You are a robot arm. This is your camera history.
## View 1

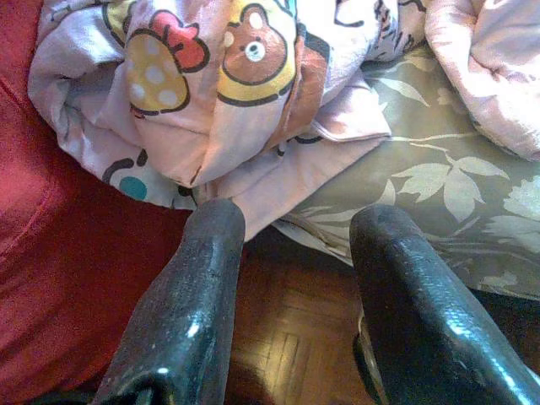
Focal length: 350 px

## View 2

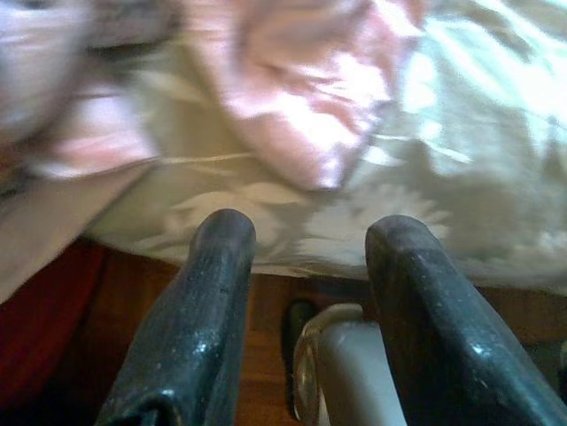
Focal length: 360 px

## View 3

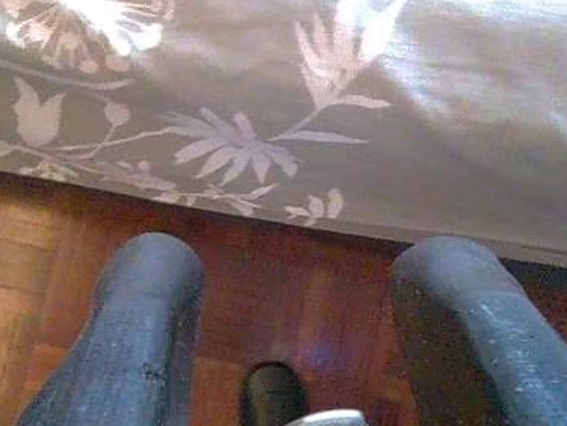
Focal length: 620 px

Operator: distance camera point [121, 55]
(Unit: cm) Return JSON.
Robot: {"estimate_cm": 27.3}
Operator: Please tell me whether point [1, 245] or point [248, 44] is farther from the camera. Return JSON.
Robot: {"estimate": "point [1, 245]"}
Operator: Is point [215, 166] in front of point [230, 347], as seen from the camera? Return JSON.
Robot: {"estimate": true}
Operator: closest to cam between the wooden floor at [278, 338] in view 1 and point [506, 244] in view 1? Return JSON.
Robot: {"estimate": "point [506, 244] in view 1"}
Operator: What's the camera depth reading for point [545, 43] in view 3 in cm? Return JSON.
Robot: {"estimate_cm": 25.6}
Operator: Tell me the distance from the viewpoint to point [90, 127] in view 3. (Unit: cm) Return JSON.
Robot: {"estimate_cm": 33.3}
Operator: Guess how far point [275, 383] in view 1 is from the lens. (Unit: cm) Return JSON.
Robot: {"estimate_cm": 60.4}
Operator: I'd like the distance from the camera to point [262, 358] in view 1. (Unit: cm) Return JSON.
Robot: {"estimate_cm": 62.2}
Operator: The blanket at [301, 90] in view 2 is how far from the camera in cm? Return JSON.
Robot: {"estimate_cm": 19.3}
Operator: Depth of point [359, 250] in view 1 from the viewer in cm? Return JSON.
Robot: {"estimate_cm": 9.4}
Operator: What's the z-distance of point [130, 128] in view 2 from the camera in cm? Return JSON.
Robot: {"estimate_cm": 20.9}
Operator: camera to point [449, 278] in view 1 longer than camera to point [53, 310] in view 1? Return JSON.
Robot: {"estimate": false}
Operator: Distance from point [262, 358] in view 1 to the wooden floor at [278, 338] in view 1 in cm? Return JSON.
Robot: {"estimate_cm": 4.5}
